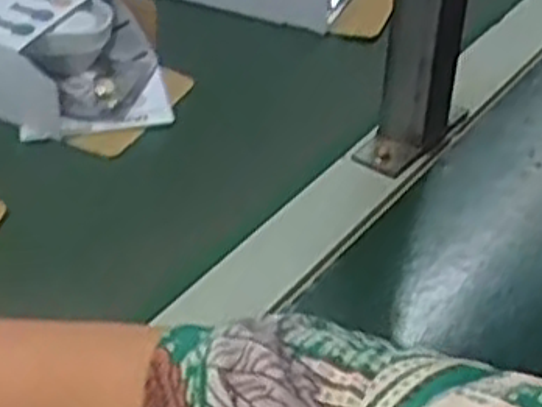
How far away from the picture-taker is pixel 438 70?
0.510 metres

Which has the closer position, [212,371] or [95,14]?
[212,371]

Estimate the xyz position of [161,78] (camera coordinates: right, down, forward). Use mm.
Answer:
(-65, -74, 596)

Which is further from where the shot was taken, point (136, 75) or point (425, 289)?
point (136, 75)

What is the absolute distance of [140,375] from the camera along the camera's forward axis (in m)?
0.352

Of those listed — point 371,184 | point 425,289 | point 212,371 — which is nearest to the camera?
point 212,371

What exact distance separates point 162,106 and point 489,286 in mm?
207

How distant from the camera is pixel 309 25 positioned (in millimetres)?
629

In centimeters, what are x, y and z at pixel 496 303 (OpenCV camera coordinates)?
(10.6, 4.7, 48.9)

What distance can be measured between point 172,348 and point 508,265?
0.669 ft

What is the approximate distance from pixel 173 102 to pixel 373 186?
0.423ft

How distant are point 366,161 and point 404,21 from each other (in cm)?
8.1

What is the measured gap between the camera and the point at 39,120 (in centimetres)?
56.1

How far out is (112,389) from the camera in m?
0.348

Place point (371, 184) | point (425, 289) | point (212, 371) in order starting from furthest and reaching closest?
1. point (371, 184)
2. point (425, 289)
3. point (212, 371)

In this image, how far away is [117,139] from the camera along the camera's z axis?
56.2 cm

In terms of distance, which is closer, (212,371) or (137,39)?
(212,371)

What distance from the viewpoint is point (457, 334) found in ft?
1.577

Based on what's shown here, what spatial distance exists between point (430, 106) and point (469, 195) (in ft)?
0.170

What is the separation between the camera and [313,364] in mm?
350

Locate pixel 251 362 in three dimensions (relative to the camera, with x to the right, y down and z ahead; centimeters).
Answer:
(-0.7, 5.4, 34.5)

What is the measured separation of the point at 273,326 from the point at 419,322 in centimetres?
14.4

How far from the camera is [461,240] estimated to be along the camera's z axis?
515 millimetres
